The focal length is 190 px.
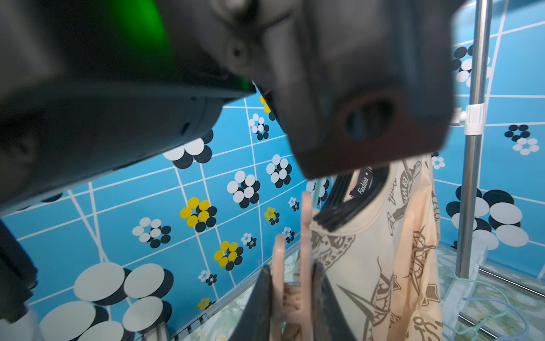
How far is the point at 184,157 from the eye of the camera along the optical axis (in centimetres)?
48.4

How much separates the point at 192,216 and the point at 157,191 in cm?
10.9

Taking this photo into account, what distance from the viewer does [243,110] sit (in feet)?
1.883

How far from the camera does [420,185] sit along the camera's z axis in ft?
0.769

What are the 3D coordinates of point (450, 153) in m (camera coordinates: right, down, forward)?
(0.480, -0.035, 0.548)

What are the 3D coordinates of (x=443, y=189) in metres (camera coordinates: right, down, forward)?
(0.490, 0.066, 0.582)

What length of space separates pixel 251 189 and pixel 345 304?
516 mm

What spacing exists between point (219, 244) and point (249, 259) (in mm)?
138

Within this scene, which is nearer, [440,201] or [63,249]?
[63,249]

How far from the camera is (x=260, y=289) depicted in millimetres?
74

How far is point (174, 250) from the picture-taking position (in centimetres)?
50.1

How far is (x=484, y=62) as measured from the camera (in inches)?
12.43

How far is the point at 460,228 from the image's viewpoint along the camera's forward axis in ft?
1.326

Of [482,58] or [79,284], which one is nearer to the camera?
[482,58]

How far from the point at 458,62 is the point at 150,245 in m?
0.886

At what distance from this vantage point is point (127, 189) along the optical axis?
1.375ft

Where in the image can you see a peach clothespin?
(306, 224)

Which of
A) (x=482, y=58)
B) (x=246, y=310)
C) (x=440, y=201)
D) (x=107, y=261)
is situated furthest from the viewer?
(x=440, y=201)
